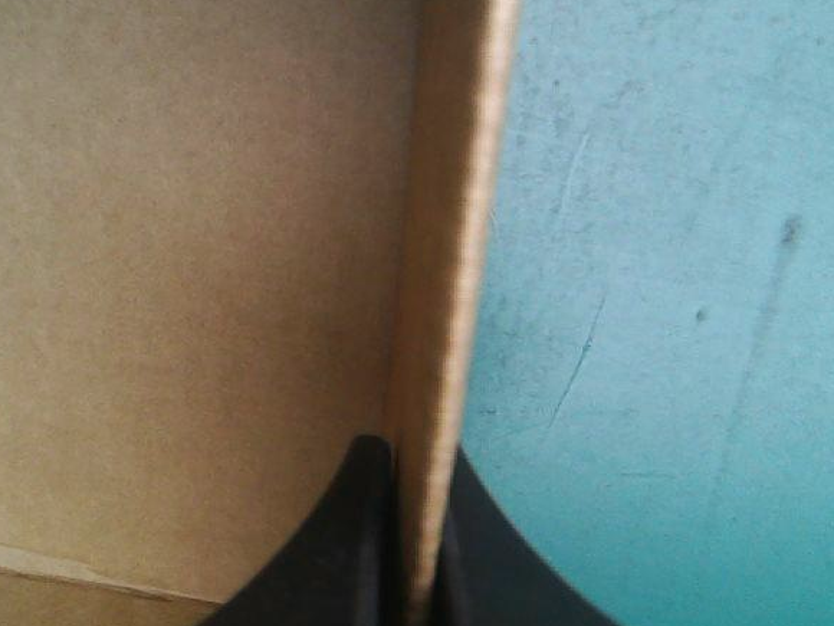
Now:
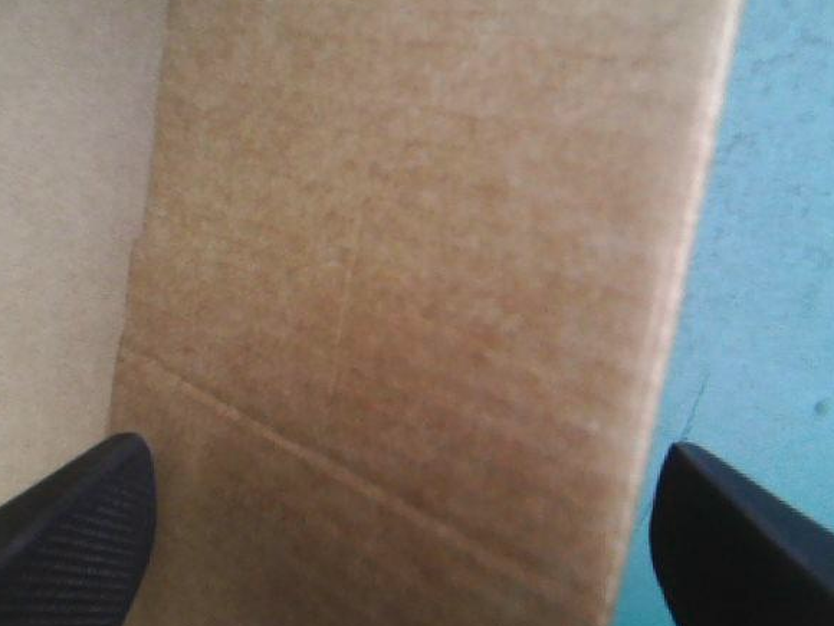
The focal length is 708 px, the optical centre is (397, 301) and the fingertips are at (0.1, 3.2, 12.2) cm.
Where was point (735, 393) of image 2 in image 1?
[629, 306]
